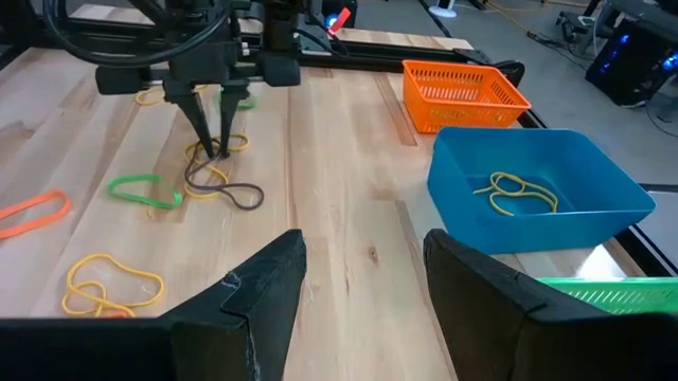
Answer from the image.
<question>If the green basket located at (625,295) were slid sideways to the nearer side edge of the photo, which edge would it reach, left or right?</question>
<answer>right</answer>
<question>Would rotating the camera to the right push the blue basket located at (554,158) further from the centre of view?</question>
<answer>no</answer>
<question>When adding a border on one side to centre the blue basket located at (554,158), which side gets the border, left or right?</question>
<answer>right</answer>
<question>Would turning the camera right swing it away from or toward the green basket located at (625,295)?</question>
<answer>toward</answer>
